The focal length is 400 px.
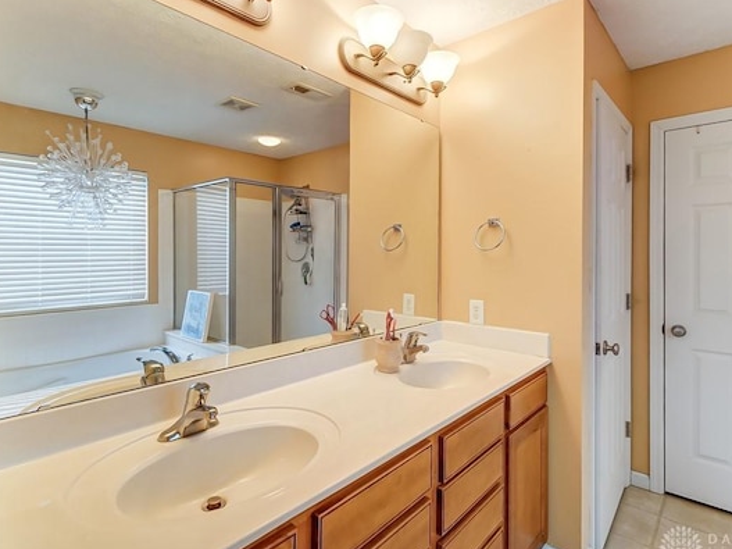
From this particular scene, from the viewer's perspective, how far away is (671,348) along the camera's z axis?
2215 millimetres

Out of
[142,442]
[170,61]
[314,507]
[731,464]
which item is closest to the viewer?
[314,507]

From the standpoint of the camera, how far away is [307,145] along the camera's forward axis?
1552mm

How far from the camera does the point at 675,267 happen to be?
7.17ft

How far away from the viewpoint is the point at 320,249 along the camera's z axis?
1.66m

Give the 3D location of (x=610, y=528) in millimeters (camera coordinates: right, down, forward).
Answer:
(1194, 1239, 1970)

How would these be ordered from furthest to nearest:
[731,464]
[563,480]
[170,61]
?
[731,464]
[563,480]
[170,61]

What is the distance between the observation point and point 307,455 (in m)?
1.01

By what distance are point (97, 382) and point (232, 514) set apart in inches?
22.3

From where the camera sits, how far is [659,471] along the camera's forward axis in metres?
2.25

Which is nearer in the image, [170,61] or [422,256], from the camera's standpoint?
[170,61]

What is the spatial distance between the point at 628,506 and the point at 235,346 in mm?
2250

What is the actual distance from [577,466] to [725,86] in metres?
2.03

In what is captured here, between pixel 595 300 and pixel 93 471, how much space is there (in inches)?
72.3

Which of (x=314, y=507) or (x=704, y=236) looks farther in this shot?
(x=704, y=236)

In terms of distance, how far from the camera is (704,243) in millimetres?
2099

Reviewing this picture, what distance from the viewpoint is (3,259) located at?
2.86 feet

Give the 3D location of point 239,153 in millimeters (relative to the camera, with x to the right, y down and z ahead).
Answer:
(-422, -405, 1345)

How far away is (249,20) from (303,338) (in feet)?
3.51

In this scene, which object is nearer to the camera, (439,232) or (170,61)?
(170,61)

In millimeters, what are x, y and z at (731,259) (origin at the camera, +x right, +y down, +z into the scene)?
(1858, -79, 2030)

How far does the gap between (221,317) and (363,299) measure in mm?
647

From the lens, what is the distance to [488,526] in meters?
1.34
